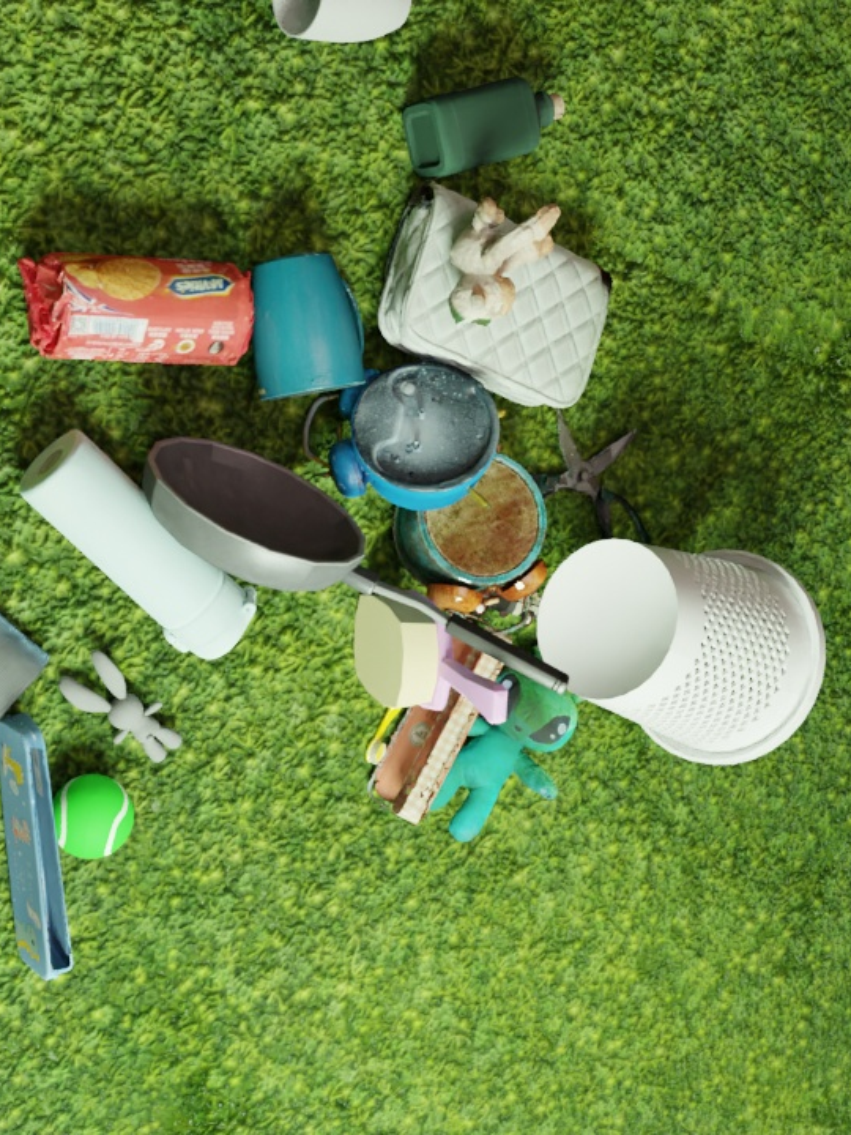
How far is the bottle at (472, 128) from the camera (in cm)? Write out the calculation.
Edge pixels: (407, 146), (562, 103)
Physical span ≈ 13.0 cm
Apparent span = √((562 − 407)² + (146 − 103)²) = 161 px
Focal length ≈ 1450 px
Depth = focal length × physical span ÷ apparent span = 1450 × 13.0 ÷ 161 = 117.1 cm
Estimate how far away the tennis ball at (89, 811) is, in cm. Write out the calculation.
Edge pixels: (94, 773), (94, 858)
Physical span ≈ 6.7 cm
Apparent span = 858 − 773 = 85 px
Depth = focal length × physical span ÷ apparent span = 1450 × 6.7 ÷ 85 = 114.3 cm
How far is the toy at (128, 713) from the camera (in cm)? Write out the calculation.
Edge pixels: (64, 677), (162, 762)
Physical span ≈ 10.3 cm
Apparent span = √((162 − 64)² + (762 − 677)²) = 130 px
Depth = focal length × physical span ÷ apparent span = 1450 × 10.3 ÷ 130 = 114.9 cm
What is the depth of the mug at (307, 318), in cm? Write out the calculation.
Edge pixels: (307, 254), (307, 394)
Physical span ≈ 11.0 cm
Apparent span = 394 − 254 = 140 px
Depth = focal length × physical span ÷ apparent span = 1450 × 11.0 ÷ 140 = 113.9 cm
